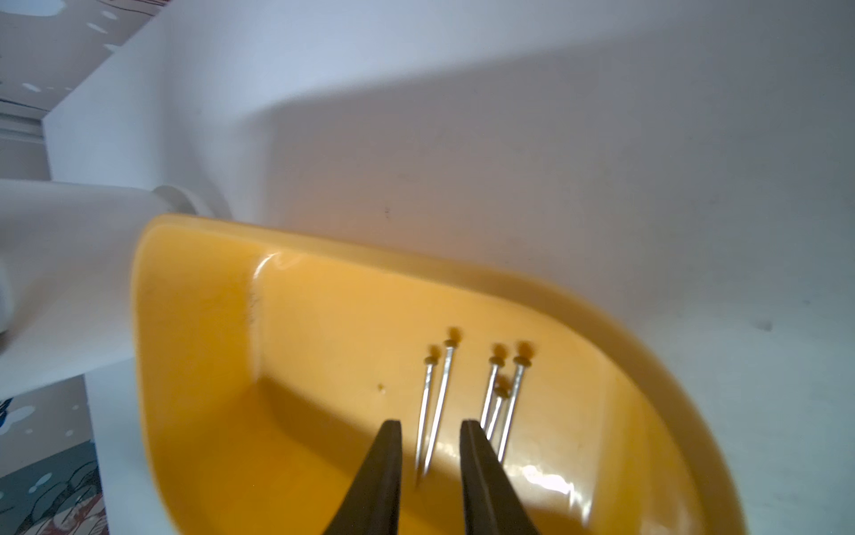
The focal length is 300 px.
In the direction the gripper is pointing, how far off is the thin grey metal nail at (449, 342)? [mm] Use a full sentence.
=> To be level with the thin grey metal nail at (449, 342), the gripper must still advance 50 mm.
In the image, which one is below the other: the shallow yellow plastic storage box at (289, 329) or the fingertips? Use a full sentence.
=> In the image, the fingertips are below the shallow yellow plastic storage box at (289, 329).
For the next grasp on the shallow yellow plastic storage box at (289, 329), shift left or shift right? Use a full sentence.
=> For alignment with the shallow yellow plastic storage box at (289, 329), the direction of travel is left.
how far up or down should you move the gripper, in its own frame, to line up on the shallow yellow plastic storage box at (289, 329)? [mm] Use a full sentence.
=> The TCP, moving up or down in gripper coordinates to center on the shallow yellow plastic storage box at (289, 329), needs to go 33 mm down.
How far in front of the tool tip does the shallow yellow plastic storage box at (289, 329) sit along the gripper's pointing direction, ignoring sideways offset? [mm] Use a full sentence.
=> Measured along the approach axis, the fingertips are short of the shallow yellow plastic storage box at (289, 329) by 92 mm.
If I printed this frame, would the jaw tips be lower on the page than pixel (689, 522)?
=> No.
